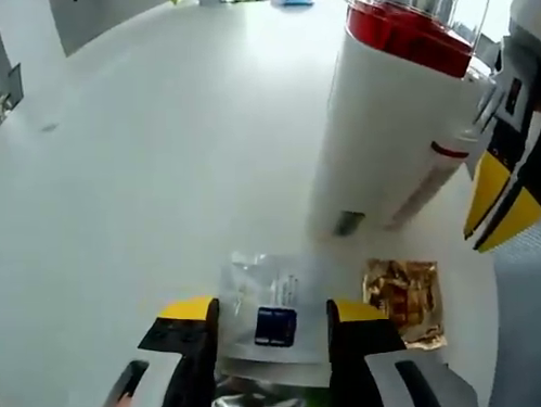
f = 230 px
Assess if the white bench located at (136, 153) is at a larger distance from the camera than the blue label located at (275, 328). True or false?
true

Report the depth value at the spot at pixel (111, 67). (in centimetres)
33.0 cm

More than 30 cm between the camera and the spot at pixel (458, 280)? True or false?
false

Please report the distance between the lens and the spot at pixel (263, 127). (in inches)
7.9 in

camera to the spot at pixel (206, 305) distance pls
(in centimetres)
9.0 cm

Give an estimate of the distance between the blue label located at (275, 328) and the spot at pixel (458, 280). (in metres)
0.140 m

